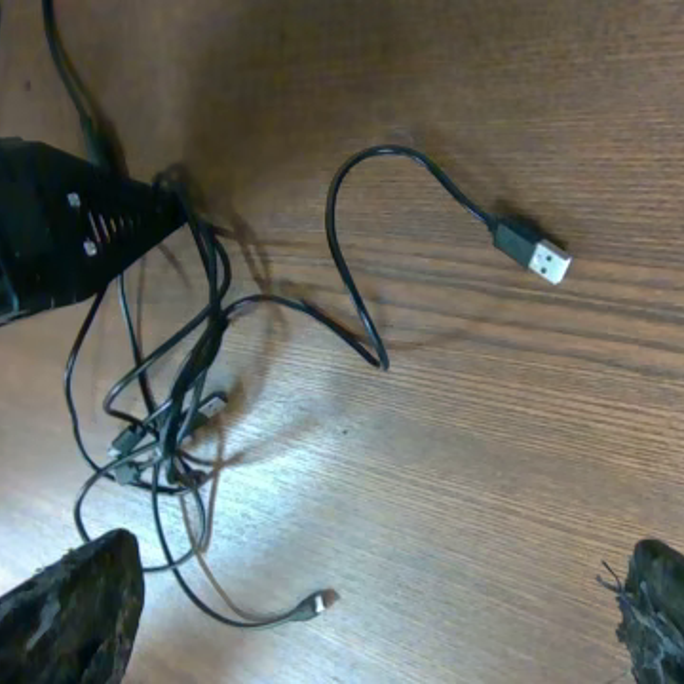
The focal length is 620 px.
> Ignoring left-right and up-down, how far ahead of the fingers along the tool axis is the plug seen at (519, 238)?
15.0 cm ahead.
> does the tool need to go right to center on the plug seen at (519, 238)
Yes.
